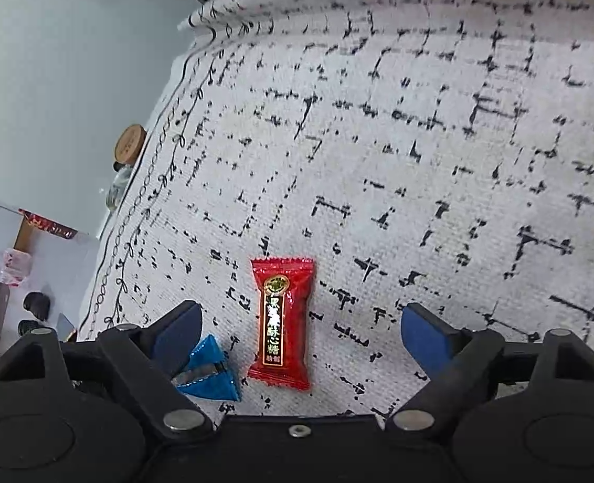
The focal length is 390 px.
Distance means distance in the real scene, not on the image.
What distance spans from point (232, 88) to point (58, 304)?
5.314 ft

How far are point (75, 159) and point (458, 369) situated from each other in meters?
1.31

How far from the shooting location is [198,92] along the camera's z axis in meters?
0.32

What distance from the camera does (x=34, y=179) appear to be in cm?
103.4

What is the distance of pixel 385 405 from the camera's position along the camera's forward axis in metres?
0.17

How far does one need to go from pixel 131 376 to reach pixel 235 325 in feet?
0.55

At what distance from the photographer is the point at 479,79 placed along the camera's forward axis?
16.8 cm

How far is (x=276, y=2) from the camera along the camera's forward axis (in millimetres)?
238

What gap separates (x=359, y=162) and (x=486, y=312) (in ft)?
0.34

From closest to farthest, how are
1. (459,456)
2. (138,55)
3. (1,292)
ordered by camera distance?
(459,456) < (138,55) < (1,292)

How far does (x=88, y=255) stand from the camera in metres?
1.39

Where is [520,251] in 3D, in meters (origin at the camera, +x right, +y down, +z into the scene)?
(0.093, 0.005, 0.144)

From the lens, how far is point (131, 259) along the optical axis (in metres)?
0.32

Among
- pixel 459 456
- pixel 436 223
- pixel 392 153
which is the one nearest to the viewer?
pixel 459 456

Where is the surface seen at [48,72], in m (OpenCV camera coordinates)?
(-0.757, -0.496, 0.931)

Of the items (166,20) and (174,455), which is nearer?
(174,455)

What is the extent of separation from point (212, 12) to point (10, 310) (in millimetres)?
2587

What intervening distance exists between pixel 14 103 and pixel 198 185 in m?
1.05

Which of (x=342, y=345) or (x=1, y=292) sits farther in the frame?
(x=1, y=292)

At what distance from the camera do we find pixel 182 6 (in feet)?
3.73

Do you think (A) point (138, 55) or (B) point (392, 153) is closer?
(B) point (392, 153)

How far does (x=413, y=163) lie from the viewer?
0.19 m

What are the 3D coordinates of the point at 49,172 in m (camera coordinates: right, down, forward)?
(-0.792, -0.205, 1.061)
